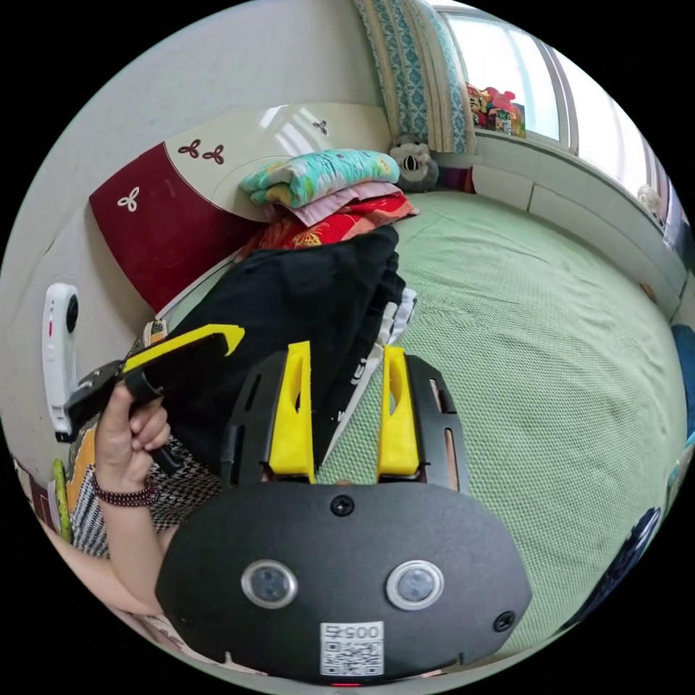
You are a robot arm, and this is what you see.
**Give me the depth of the point at (451, 326). [inches]**
15.8

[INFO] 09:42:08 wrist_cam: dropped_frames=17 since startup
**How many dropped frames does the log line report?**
The log line reports 17 dropped frames.

**What's the z-distance of the point near (304, 290) from the camera in inches?**
11.1

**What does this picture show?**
A fisheye view from a gripper shows a bed with a green cover, a black garment and a stack of folded fabrics on it, and a hand holding another gripper on the left.

**Which is nearer to the camera, would you say: the point at (199, 421) or the point at (286, 467)?**
point at (286, 467)

**What is the distance between the camera and the point at (436, 178) in inches?**
37.7

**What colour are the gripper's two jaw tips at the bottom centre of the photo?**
The jaw tips are yellow.

